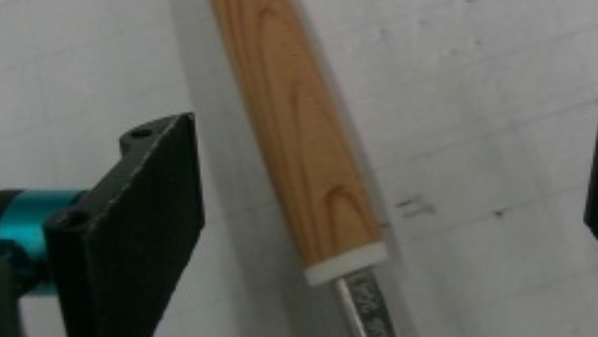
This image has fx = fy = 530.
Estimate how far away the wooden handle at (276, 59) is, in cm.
12.6
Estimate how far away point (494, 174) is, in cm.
13.4
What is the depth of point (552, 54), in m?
0.141
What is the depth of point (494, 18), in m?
0.145
